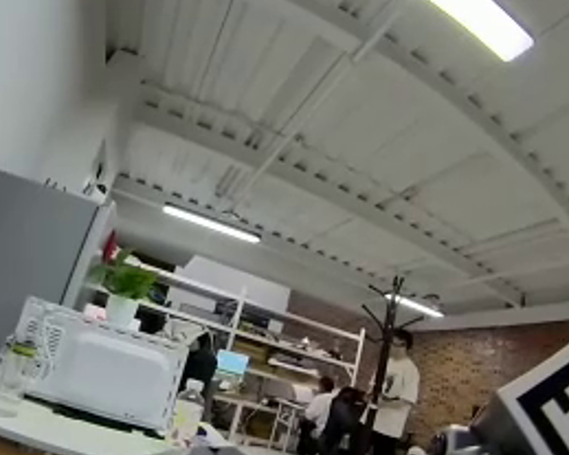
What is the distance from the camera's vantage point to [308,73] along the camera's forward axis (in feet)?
7.195

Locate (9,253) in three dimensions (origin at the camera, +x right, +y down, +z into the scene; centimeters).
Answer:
(-104.2, 6.8, 99.4)

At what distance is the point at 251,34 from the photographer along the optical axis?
6.448 feet

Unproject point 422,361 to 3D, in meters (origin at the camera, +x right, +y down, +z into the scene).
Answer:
(2.227, 2.007, 4.894)

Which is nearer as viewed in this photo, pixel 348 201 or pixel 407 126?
pixel 407 126

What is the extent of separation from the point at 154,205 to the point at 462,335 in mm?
4622

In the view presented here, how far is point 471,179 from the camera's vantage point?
8.995 feet

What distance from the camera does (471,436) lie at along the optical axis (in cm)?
14.8

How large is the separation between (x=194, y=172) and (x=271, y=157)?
1192mm

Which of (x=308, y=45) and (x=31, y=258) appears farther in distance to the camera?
(x=308, y=45)

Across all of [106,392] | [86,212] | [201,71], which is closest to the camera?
[106,392]

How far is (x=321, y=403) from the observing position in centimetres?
328.2

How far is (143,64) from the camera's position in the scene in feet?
7.319

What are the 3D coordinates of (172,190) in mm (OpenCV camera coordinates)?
(-1345, -486, 3909)

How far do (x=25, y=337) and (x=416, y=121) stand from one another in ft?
8.393

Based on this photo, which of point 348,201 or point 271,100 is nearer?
point 271,100

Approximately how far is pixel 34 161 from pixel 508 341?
17.483ft

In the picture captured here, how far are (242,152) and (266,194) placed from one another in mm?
792

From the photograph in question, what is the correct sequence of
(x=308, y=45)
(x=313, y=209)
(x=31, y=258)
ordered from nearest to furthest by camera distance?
(x=31, y=258)
(x=308, y=45)
(x=313, y=209)

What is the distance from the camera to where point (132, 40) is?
205.2 cm

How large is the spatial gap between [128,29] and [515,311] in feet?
16.985

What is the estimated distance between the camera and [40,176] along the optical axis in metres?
1.553

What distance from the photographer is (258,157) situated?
2958 millimetres
